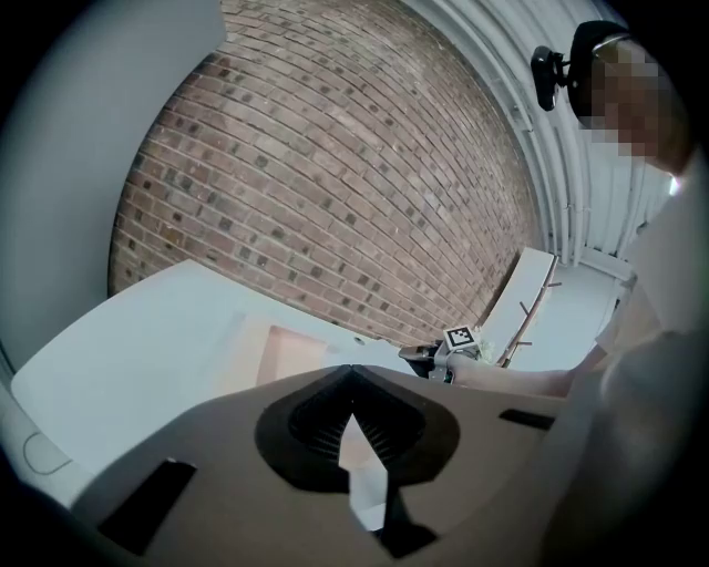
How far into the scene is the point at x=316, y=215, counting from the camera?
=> about 555 millimeters
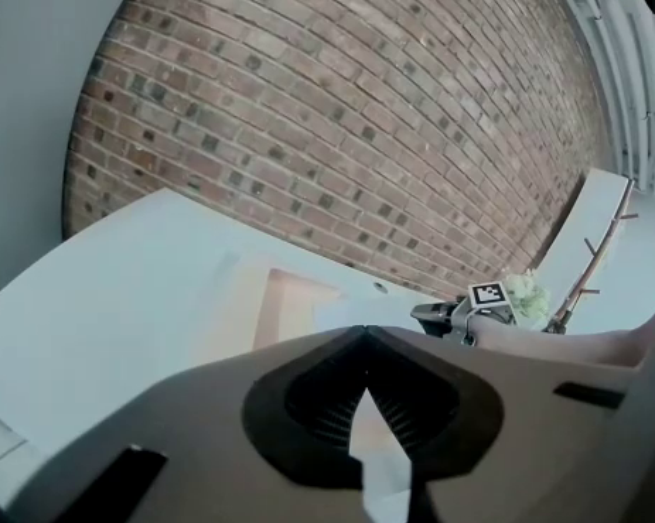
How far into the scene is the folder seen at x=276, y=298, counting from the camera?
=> about 439 millimeters
